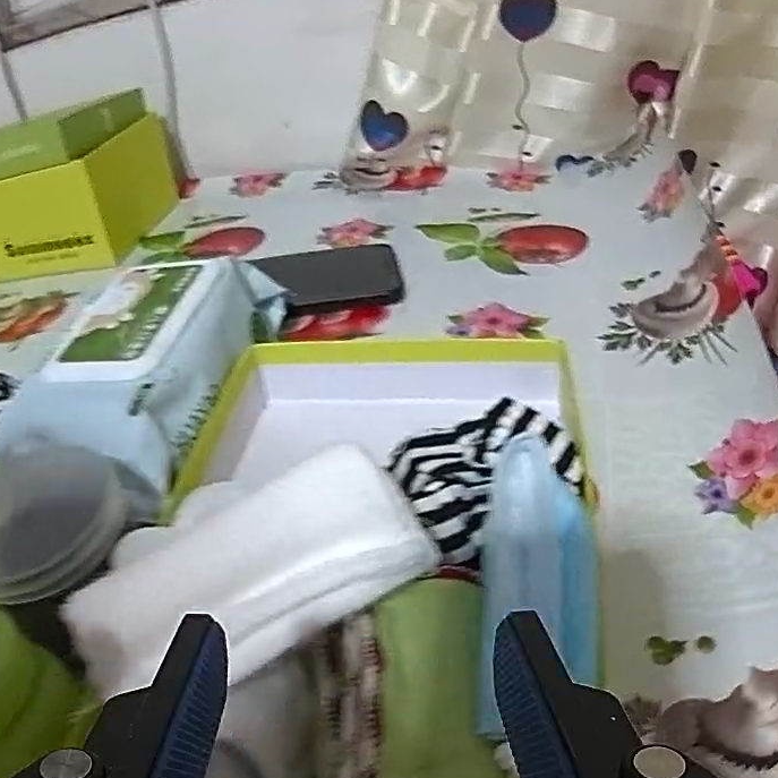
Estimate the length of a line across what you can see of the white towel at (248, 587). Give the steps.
Physical size ~ 4.4 cm
Opposite edges: (209, 514), (284, 653)
Size in pixels = sqrt((284 - 209)**2 + (653 - 514)**2) = 158 px
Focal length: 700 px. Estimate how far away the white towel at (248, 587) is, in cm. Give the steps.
Depth = focal length * physical size / size in pixels = 700 * 4.4 / 158 = 19.5 cm
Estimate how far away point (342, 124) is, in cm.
59.1
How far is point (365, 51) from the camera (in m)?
0.538
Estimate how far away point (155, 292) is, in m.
0.323
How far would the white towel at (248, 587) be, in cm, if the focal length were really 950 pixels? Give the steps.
Depth = focal length * physical size / size in pixels = 950 * 4.4 / 158 = 26.5 cm
